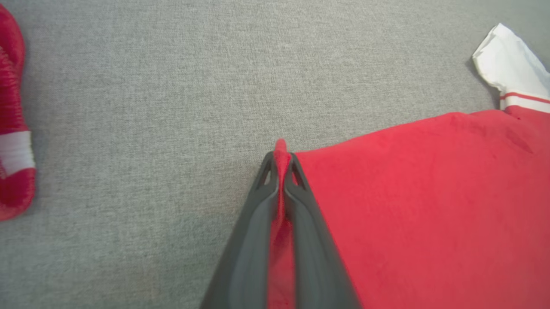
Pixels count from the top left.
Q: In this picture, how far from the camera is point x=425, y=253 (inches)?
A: 5.2
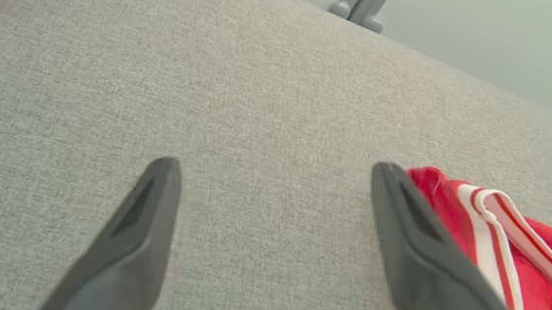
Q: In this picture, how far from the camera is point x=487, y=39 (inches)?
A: 36.1
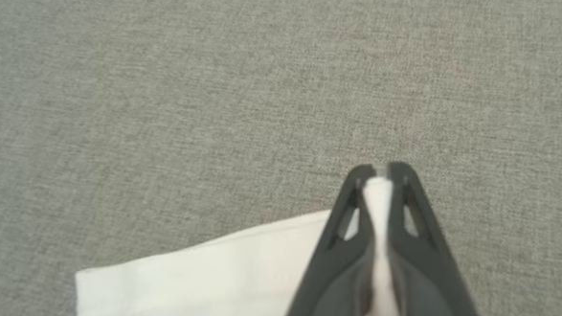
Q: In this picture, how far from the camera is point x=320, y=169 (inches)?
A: 6.4
